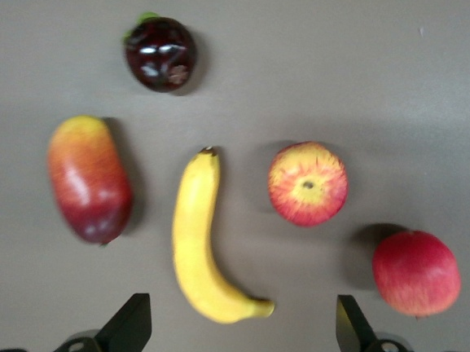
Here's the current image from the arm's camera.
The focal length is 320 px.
**Question:** Quick one: left or right to back the gripper off from the banana located at [199, 246]?
**Answer:** right

**Question:** Moving the banana located at [199, 246] toward the apple located at [308, 183]: is that a move to the left or to the right in this view?
**Answer:** right

**Question:** relative to the banana located at [199, 246], is the apple located at [308, 183] down or up in the photo
**Answer:** up

